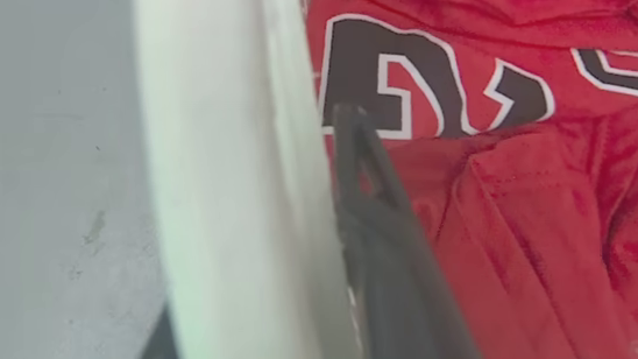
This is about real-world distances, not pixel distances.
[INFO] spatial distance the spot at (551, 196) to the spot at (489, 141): 3 centimeters.
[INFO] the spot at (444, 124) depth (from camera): 20 centimeters.
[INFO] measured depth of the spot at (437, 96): 20 centimeters.
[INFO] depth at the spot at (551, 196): 20 centimeters.
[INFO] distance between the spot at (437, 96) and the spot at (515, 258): 6 centimeters.
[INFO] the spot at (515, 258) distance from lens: 19 centimeters.
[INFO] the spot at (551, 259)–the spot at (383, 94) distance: 8 centimeters.
